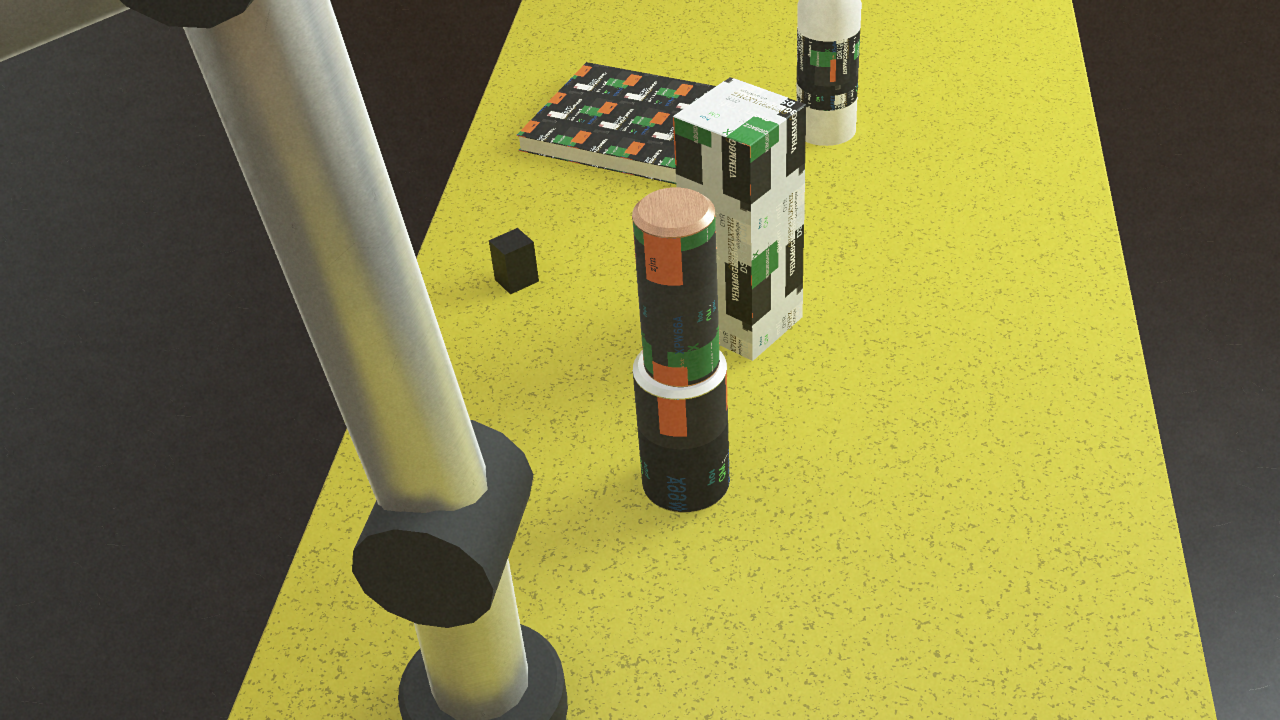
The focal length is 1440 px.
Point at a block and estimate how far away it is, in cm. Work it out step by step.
Location: (514, 260)
Opposite edges: (509, 231), (518, 290)
Span in pixels = √((518 − 509)² + (290 − 231)²) = 60 px
Real span ≈ 5.3 cm
Depth = focal length × real span ÷ span in pixels = 1440 × 5.3 ÷ 60 = 127.2 cm
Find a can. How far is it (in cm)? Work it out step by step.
Location: (677, 285)
Opposite edges: (671, 188), (684, 386)
Span in pixels = √((684 − 671)² + (386 − 188)²) = 198 px
Real span ≈ 13.8 cm
Depth = focal length × real span ÷ span in pixels = 1440 × 13.8 ÷ 198 = 100.4 cm
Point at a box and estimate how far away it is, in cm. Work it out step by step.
Location: (752, 203)
Opposite edges: (739, 81), (739, 354)
Span in pixels = 354 − 81 = 273 px
Real span ≈ 22.4 cm
Depth = focal length × real span ÷ span in pixels = 1440 × 22.4 ÷ 273 = 118.2 cm
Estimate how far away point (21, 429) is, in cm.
237.7
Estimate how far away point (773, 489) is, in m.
1.075
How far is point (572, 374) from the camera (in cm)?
118.7
